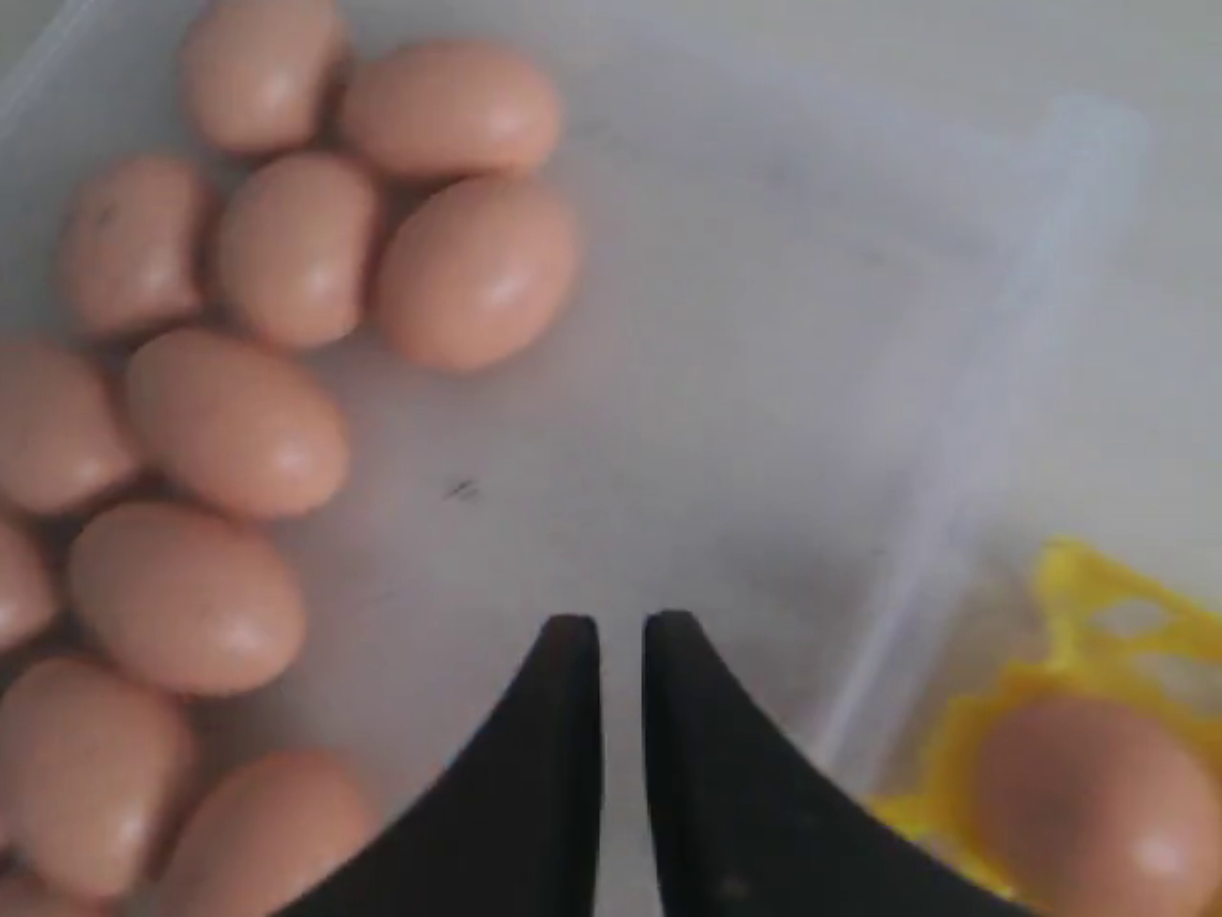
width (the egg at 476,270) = 4.7 cm.
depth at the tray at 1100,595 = 21.6 cm.
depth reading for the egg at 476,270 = 21.7 cm.
